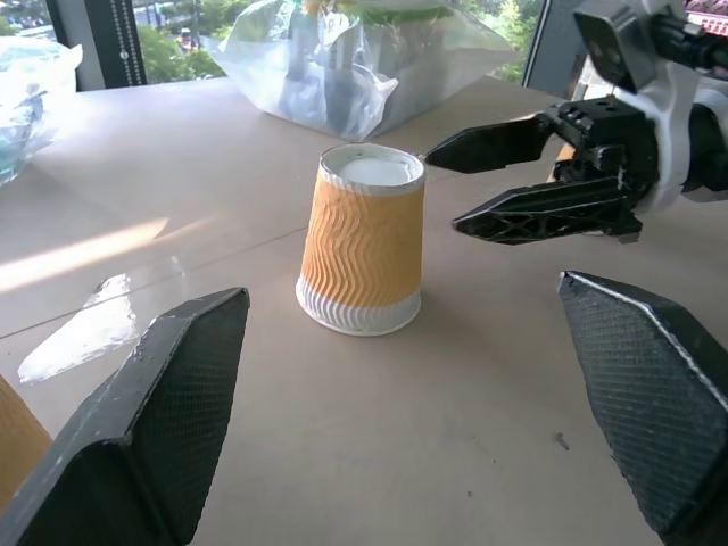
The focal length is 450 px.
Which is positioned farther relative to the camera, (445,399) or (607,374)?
(445,399)

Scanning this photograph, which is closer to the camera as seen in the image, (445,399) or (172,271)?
(445,399)

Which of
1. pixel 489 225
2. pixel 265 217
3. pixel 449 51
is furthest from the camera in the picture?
pixel 449 51

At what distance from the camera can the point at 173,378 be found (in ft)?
0.219

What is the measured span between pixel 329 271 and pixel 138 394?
0.178m

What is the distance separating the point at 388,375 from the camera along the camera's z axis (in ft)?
0.735

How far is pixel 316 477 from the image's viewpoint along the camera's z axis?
177 mm

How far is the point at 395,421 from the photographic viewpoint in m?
0.202

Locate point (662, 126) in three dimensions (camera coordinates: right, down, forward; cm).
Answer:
(14.8, -7.4, 22.2)

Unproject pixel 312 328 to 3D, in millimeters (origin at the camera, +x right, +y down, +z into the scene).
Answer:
(-30, 29, 249)

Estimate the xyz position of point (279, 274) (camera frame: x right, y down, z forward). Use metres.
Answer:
(-0.056, 0.000, 0.294)

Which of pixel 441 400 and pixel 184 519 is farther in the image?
pixel 441 400

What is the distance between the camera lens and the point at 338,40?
43.1cm

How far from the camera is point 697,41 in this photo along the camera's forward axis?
0.191m

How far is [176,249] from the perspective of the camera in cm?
31.2

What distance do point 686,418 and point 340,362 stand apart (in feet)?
0.582

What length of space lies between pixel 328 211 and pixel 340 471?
0.120 meters

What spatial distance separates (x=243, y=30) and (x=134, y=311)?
35.6 cm

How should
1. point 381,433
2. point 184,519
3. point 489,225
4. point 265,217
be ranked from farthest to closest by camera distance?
point 265,217
point 489,225
point 381,433
point 184,519

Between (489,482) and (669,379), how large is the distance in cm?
13.5

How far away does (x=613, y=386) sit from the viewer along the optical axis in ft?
0.264

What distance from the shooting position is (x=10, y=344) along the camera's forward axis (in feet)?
0.740

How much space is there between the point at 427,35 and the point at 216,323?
0.502 metres
